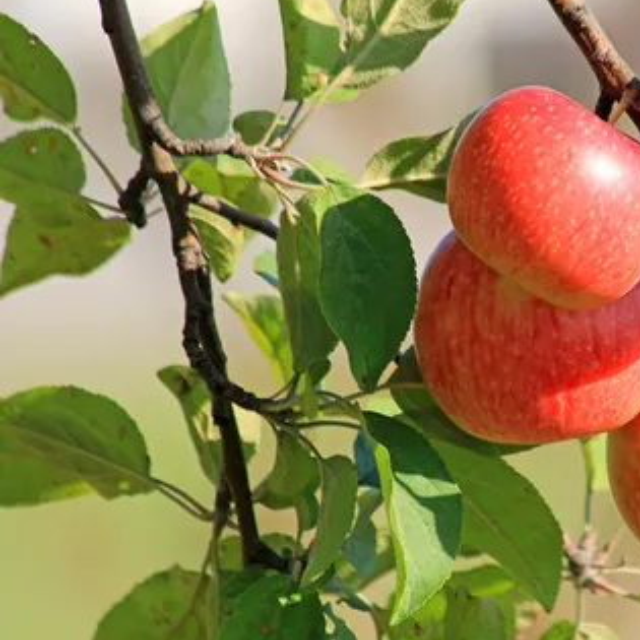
the green leaf seen at (417, 513) camera distance:
0.630 meters
the red apple seen at (533, 352) camera distance:
0.670 meters
the surface at (498, 334) camera distance:
0.663 meters
